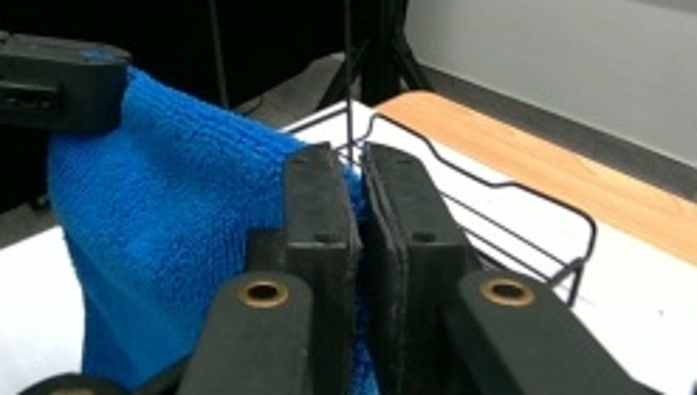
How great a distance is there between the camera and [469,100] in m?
1.815

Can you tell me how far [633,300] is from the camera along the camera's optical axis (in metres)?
0.388

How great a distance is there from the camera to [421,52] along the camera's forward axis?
6.222 feet

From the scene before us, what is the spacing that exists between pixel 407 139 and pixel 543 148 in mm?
123

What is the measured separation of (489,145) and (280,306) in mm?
523

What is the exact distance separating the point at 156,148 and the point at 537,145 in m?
0.457

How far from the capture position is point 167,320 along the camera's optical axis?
0.516 feet

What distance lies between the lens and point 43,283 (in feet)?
1.330

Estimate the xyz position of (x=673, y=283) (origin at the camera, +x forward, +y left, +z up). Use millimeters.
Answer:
(399, -198, -52)

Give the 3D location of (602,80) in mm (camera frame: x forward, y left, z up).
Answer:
(1505, -602, 282)

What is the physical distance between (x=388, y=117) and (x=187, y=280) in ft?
1.479

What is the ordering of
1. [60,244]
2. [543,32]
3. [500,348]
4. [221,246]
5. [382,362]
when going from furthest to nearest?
[543,32], [60,244], [221,246], [382,362], [500,348]

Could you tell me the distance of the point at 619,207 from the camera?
0.491 m

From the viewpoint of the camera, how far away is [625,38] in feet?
4.660

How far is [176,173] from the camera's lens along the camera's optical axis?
162 mm

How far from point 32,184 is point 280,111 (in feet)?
2.363

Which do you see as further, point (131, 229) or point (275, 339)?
point (131, 229)

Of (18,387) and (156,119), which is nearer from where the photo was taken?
(156,119)

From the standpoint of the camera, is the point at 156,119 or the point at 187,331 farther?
the point at 156,119

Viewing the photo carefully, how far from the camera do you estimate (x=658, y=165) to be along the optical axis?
1.492 m

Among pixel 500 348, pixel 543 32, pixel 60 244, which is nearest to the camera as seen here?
pixel 500 348

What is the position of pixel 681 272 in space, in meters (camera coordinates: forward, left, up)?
(0.406, -0.207, -0.046)

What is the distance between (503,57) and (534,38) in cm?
11.6
